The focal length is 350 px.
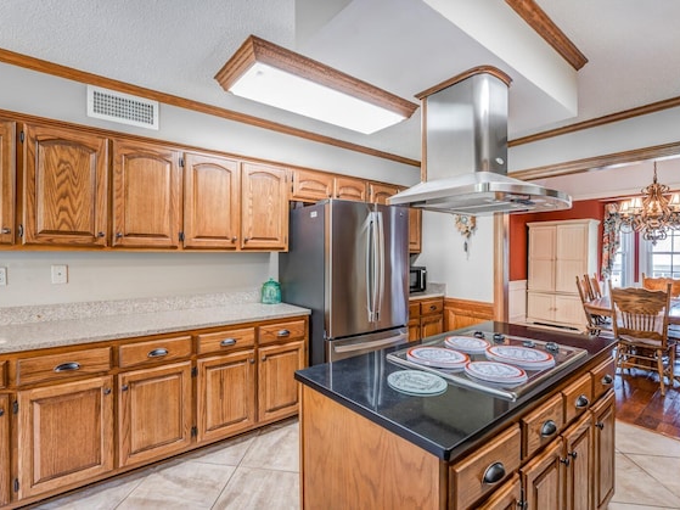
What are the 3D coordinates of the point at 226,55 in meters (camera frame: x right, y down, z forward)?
(-0.66, -1.16, 2.01)

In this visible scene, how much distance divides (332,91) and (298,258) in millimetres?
1360

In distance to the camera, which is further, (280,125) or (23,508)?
(280,125)

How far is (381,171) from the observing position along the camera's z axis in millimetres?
4024

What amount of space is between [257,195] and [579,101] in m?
2.56

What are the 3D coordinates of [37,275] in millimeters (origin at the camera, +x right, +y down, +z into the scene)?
(-1947, 132, 2154)

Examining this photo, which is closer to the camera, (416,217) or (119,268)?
(119,268)

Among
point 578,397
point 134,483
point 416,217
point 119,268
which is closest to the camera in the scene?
point 578,397

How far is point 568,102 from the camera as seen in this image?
7.06 ft

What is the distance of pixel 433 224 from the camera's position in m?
4.31

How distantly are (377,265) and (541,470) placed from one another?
191 centimetres

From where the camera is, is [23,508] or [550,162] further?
[550,162]

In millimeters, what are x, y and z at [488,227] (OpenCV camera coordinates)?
(1547, -294, 3778)

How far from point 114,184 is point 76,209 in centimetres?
27

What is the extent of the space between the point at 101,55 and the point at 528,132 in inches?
134

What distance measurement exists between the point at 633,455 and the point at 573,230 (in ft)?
13.5

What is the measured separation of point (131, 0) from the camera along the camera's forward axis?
1556 millimetres

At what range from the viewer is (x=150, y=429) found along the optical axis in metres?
2.09

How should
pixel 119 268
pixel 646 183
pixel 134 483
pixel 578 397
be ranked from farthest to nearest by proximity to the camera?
pixel 646 183 > pixel 119 268 > pixel 134 483 > pixel 578 397

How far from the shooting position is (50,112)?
6.89 feet

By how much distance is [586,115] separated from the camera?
2.95 metres

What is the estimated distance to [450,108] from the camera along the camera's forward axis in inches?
72.7

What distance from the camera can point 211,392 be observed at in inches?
91.6
